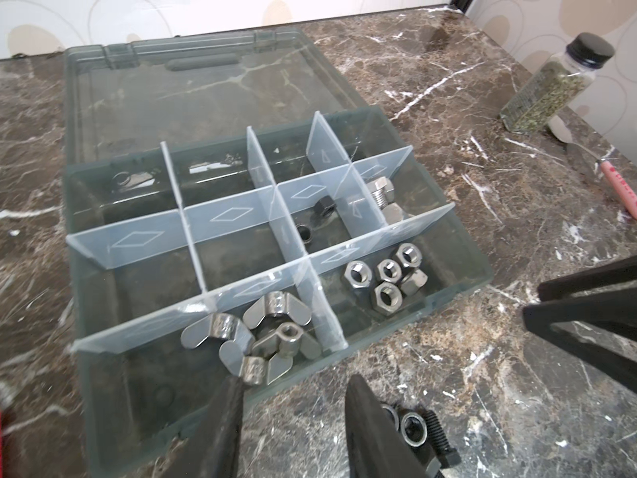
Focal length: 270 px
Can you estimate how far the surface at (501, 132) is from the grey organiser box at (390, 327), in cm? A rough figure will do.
Roughly 36 cm in a straight line.

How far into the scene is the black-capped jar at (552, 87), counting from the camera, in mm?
Looks like 358 mm.

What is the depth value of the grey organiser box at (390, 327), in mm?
Close to 195 mm.

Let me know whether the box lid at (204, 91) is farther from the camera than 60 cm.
Nope.

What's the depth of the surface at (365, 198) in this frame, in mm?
It's about 236 mm away.

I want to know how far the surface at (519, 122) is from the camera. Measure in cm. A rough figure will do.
Roughly 40 cm.

